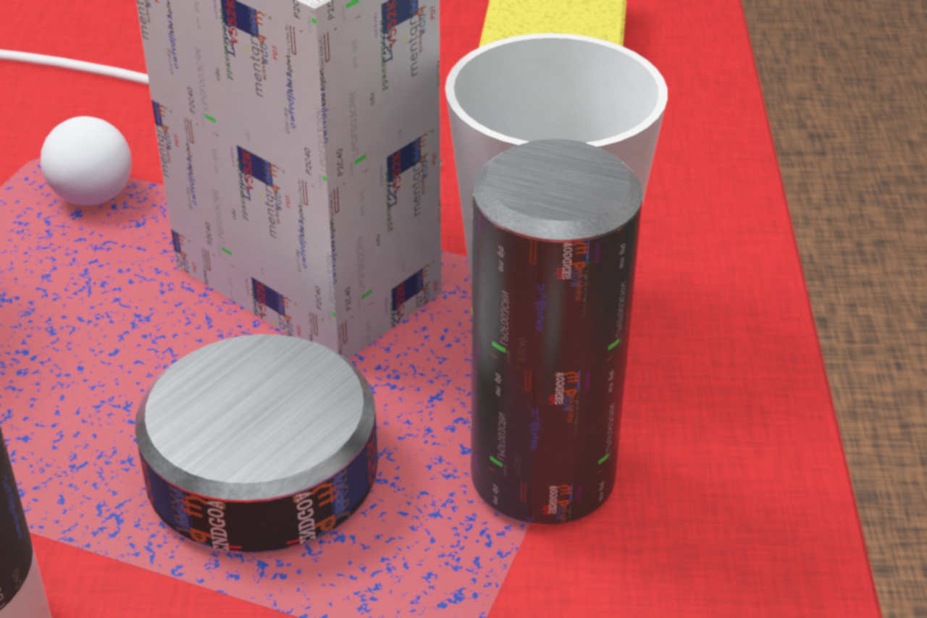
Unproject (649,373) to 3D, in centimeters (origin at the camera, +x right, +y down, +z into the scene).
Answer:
(7.4, 2.6, 59.8)

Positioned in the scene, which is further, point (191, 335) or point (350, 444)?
point (191, 335)

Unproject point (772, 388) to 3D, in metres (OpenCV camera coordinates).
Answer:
(0.122, 0.031, 0.591)

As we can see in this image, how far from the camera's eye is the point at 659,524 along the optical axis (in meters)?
0.535

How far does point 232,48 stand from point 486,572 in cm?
20.8

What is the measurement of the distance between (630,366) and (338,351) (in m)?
0.117

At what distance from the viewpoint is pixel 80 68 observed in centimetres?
77.3

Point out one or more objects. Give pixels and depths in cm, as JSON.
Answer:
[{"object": "can", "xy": [258, 443], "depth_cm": 51.6}]

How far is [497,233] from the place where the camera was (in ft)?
1.500

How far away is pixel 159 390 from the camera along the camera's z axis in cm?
53.7

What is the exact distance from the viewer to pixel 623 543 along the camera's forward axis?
528mm

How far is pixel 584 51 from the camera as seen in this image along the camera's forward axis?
0.580 m

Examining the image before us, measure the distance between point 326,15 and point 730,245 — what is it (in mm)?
239

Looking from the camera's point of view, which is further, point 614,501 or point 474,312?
point 614,501

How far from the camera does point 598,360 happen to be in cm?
48.5

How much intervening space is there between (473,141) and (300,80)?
6.5 centimetres

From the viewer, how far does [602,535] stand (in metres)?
0.531
